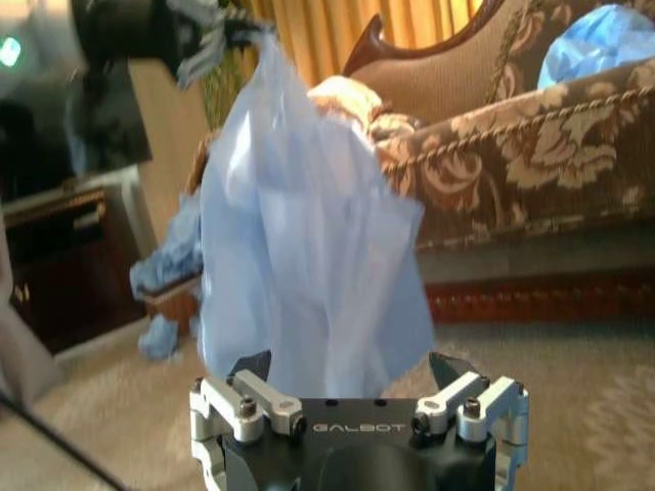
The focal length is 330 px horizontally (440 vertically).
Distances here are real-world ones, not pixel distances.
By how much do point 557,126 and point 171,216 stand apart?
2472mm

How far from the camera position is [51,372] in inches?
60.00

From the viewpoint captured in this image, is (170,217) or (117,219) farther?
(170,217)

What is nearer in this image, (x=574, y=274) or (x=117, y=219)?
(x=574, y=274)

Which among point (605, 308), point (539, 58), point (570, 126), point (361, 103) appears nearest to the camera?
point (570, 126)

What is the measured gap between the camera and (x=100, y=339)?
1905mm

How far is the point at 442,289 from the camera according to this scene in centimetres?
90.1

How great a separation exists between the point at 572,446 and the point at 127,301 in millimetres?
2271

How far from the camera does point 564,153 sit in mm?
659

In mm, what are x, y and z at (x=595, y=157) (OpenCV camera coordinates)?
(510, -137, 636)

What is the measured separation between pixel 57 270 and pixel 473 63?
2.338m

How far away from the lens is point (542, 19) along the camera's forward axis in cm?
112.9

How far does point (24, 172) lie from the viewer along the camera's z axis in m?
1.854

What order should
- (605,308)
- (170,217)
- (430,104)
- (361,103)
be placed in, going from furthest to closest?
(170,217)
(430,104)
(361,103)
(605,308)

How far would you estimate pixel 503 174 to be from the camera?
0.711 metres

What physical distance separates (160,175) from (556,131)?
2.457 metres

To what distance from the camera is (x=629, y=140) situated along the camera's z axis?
0.611m

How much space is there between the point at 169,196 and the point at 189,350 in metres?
1.353

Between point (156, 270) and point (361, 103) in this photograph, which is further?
point (156, 270)

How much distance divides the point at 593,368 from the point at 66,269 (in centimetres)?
242.1

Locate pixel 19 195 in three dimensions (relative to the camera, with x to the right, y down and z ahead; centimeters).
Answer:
(-173.0, -23.4, 183.7)

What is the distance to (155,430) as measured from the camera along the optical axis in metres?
1.037

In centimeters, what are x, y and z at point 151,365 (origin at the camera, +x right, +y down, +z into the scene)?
(-76.8, 36.6, 141.9)
